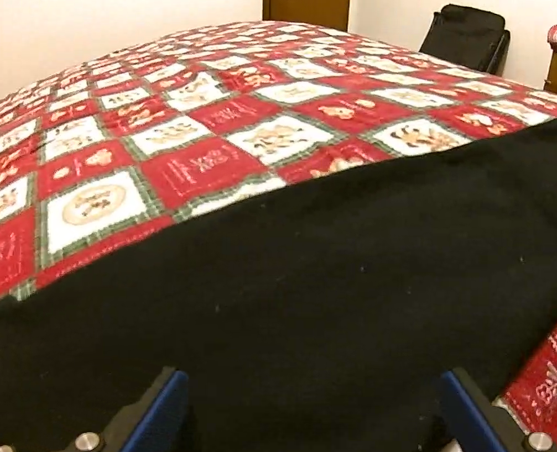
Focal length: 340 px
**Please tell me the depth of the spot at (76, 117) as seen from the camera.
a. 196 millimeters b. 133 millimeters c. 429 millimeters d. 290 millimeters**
c

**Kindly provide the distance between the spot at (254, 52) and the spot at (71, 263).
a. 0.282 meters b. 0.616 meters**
b

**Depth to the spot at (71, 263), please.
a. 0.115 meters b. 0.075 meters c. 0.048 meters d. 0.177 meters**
d

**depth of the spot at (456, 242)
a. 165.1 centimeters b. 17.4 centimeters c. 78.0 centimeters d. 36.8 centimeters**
b

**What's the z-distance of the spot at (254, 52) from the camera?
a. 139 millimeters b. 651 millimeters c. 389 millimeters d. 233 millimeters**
b

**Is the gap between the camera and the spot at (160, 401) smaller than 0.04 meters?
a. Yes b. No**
b

